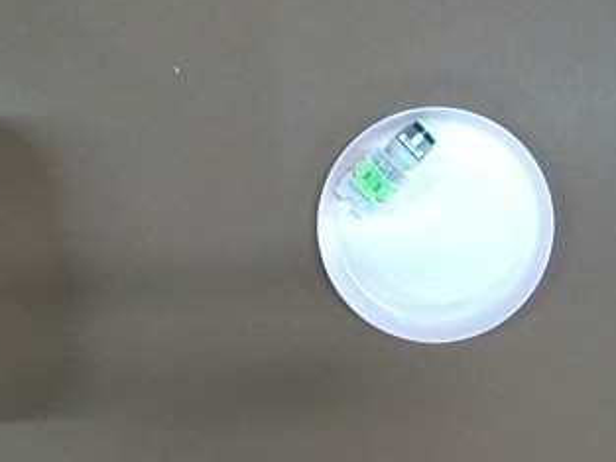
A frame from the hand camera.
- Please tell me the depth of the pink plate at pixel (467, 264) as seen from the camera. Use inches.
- 23.7 inches
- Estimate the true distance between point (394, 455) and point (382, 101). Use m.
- 0.292 meters
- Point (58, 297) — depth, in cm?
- 66.0 centimeters
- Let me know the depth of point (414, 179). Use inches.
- 23.8 inches
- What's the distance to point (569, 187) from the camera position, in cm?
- 58.8 centimeters
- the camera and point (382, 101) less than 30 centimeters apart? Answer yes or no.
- No
